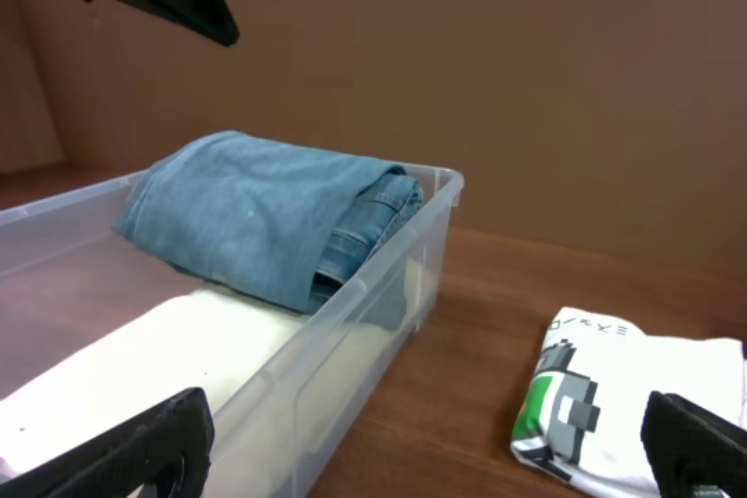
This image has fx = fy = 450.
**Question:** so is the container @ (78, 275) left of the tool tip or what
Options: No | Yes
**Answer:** Yes

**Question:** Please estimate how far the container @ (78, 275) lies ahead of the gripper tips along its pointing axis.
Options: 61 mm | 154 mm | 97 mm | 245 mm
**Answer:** 245 mm

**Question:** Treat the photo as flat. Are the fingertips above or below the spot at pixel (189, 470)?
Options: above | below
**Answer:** above

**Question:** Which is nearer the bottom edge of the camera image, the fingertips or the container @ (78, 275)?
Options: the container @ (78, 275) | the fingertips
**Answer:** the fingertips

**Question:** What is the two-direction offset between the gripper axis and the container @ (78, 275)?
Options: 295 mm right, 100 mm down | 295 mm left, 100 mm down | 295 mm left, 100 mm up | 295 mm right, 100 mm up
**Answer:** 295 mm left, 100 mm down

